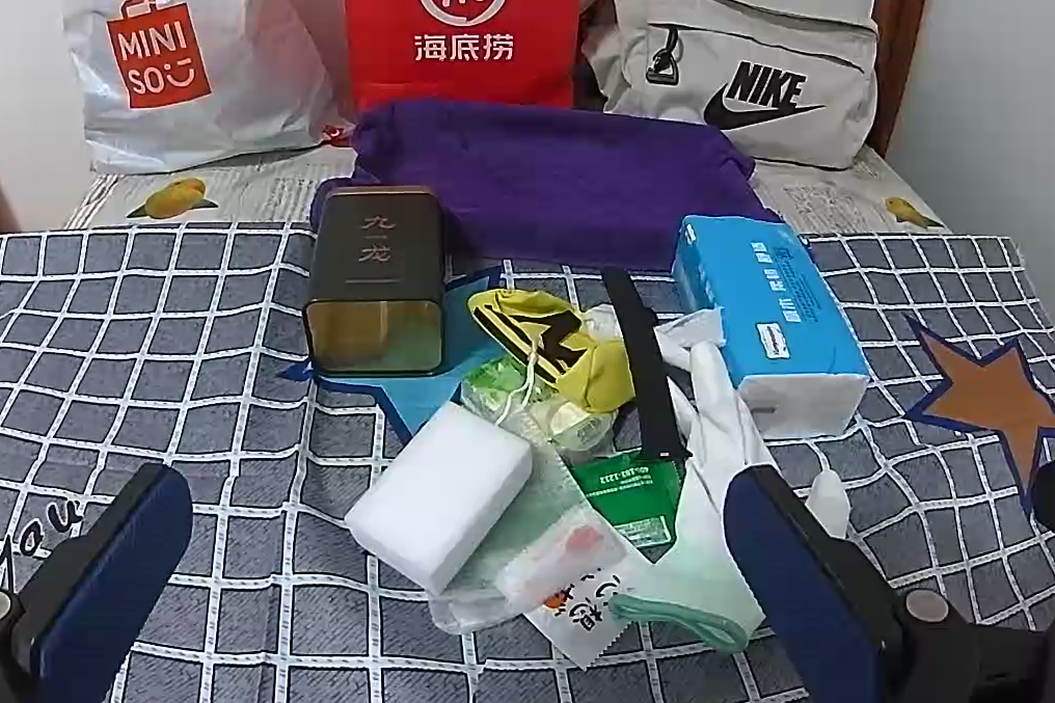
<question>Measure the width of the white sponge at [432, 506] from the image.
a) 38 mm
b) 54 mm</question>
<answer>b</answer>
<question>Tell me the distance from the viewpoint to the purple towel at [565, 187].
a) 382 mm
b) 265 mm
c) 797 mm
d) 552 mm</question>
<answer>d</answer>
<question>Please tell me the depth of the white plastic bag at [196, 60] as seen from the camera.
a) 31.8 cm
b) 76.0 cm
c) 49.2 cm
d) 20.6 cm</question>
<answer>c</answer>
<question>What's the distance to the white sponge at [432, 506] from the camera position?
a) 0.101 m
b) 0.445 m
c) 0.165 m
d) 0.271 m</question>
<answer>d</answer>
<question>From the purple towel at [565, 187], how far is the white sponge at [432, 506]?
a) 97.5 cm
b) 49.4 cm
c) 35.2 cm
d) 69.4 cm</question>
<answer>c</answer>
